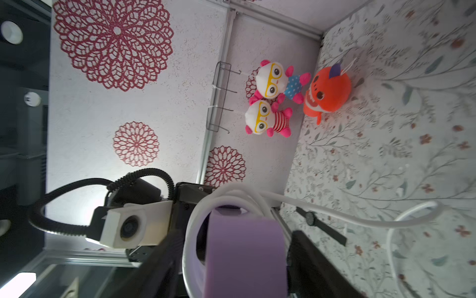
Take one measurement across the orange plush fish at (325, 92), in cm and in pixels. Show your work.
True size ≈ 10.5 cm
Edge pixels: (313, 78), (338, 108)
Size in pixels = √((338 - 313)² + (108 - 78)²) = 39 px
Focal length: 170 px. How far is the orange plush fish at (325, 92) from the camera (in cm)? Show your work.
Depth = focal length × true size / size in pixels = 170 × 10.5 / 39 = 45.8 cm
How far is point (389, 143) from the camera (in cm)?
34.7
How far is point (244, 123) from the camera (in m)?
0.715
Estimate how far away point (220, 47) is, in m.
0.640
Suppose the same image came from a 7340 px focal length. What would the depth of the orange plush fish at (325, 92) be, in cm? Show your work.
Depth = focal length × true size / size in pixels = 7340 × 10.5 / 39 = 1976.2 cm
